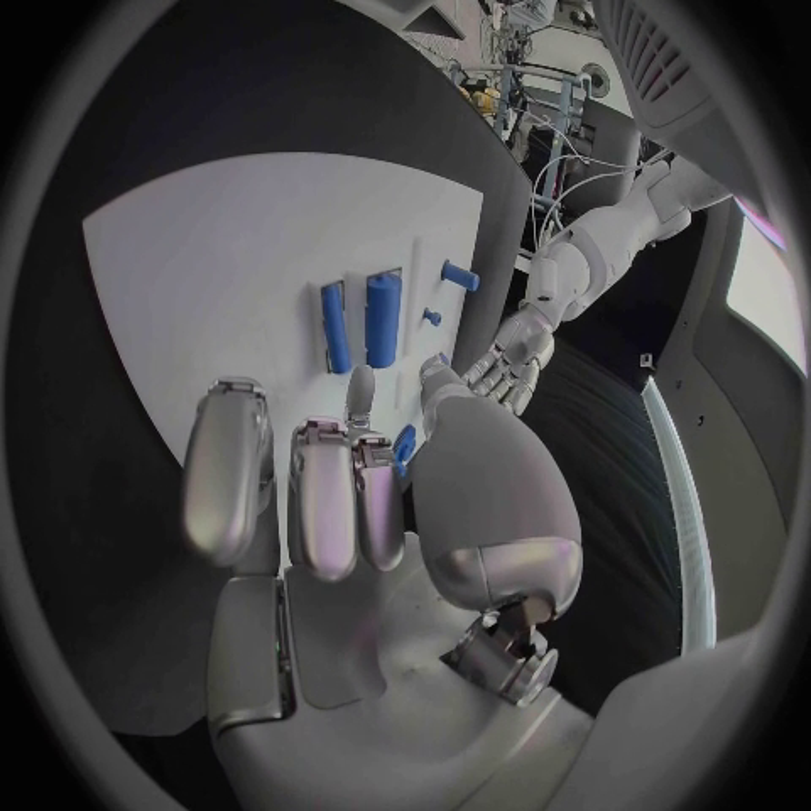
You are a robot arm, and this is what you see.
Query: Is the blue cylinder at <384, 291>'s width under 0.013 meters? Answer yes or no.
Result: no
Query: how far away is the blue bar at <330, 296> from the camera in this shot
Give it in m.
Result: 0.134
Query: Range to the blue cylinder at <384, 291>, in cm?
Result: 15.4
